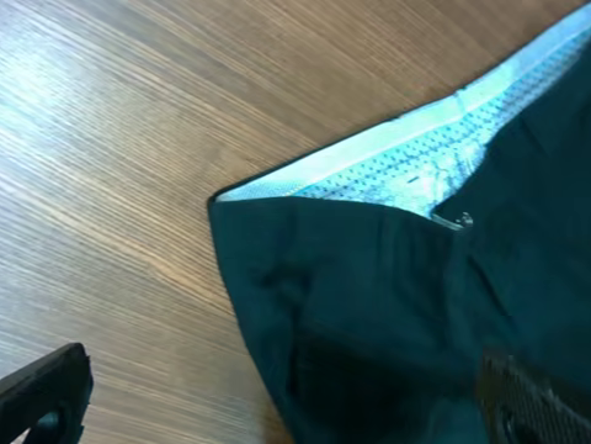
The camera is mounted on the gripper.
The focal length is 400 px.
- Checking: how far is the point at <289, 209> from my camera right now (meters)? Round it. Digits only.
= 0.29
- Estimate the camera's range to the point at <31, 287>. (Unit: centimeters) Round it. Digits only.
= 24
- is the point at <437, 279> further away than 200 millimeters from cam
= Yes
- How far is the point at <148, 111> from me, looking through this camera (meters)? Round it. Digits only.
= 0.25
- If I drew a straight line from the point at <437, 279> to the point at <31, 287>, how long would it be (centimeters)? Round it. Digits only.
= 29
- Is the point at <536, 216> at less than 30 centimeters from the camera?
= No
